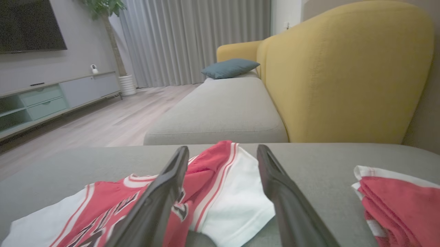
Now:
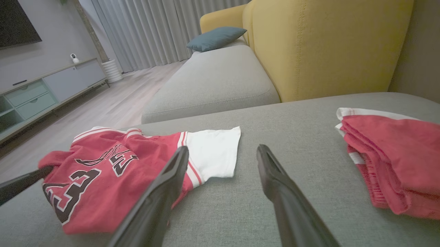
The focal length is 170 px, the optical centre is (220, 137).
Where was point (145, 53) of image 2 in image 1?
[162, 73]
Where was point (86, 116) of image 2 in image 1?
[93, 125]
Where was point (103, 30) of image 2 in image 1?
[126, 47]
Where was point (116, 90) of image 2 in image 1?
[128, 103]
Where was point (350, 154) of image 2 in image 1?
[368, 222]
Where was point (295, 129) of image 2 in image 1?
[305, 178]
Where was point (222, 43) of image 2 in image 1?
[235, 73]
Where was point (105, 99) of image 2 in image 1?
[115, 110]
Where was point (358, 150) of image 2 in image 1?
[380, 222]
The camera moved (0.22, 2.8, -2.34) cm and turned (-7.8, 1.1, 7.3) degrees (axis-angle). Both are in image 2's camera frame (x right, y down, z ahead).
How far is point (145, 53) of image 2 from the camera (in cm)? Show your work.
In image 1: (162, 73)
Lens distortion: small
Without the rotation = (162, 73) rotated by (7.8, -1.1, -7.3) degrees = (145, 53)
Shift in x = 145 - 145 = 0 px, too small to triangulate
Estimated depth: about 355.5 cm
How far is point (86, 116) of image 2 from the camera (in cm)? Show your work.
In image 1: (93, 125)
Lens distortion: small
Without the rotation = (93, 125) rotated by (7.8, -1.1, -7.3) degrees = (84, 118)
Shift in x = 84 - 86 = -2 px, too small to triangulate
Estimated depth: about 186.3 cm
